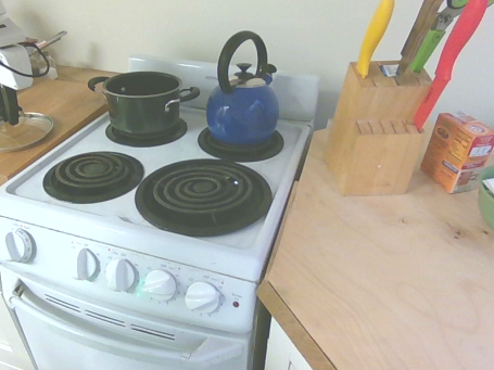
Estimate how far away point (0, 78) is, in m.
0.81
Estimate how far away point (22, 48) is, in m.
0.78
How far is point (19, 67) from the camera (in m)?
0.78
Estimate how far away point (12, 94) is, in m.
0.85
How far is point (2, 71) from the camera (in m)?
0.79
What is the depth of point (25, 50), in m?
0.78
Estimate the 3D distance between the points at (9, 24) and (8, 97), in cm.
14.1
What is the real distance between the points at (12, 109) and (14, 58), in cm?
13.5
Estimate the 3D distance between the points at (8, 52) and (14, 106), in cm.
13.9
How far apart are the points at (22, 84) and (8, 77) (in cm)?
2.9
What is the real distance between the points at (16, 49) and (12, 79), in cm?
5.5
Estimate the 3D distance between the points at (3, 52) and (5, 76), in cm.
5.3
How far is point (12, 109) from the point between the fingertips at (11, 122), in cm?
4.6
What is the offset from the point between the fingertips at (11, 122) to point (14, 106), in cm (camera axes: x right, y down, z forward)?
2.2, -2.6, -3.5
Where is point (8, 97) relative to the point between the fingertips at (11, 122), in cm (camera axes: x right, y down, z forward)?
1.9, -4.1, -5.8
